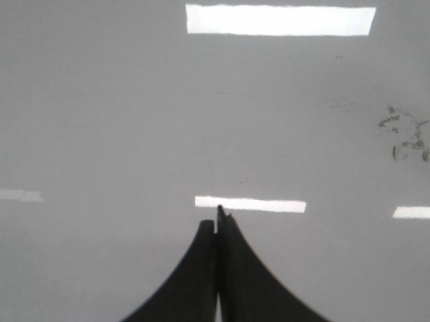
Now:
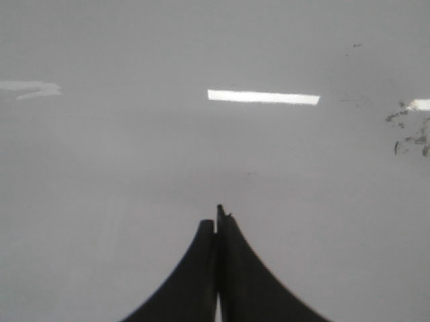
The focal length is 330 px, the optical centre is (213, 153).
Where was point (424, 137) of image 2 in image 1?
[420, 141]
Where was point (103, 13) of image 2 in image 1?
[99, 30]
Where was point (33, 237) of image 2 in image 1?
out of view
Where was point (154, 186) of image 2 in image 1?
[134, 199]
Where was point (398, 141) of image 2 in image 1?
[395, 147]
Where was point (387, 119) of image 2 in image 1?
[379, 124]
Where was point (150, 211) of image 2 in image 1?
[127, 230]
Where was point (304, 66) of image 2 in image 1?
[291, 76]
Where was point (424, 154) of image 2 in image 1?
[425, 159]
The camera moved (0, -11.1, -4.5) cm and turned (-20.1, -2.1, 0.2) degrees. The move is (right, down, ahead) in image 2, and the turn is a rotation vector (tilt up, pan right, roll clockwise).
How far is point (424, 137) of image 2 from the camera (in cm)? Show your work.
Same point in image 1: (420, 141)
Lens distortion: small
With the camera's turn undone = (420, 141) rotated by (20.1, 2.1, -0.2) degrees = (455, 16)
Shift in y = 16 - 137 = -121 px
Pixels from centre = 16 - 153 = -137 px
Depth = (focal length * move down - pixels from centre * move ahead) / shift = (330 * (-11.1) - (-137) * (-4.5)) / (-121) = (-3663 - 616.5) / (-121) = -4279.5 / (-121) = 35.4 cm
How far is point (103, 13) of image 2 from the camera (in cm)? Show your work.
Same point in image 1: (99, 30)
Lens distortion: small
With the camera's turn undone = (99, 30) rotated by (20.1, 2.1, -0.2) degrees = (87, -126)
Shift in y = -126 - 13 = -139 px
Pixels from centre = -126 - 153 = -279 px
Depth = (focal length * move down - pixels from centre * move ahead) / shift = (330 * (-11.1) - (-279) * (-4.5)) / (-139) = (-3663 - 1255.5) / (-139) = -4918.5 / (-139) = 35.4 cm
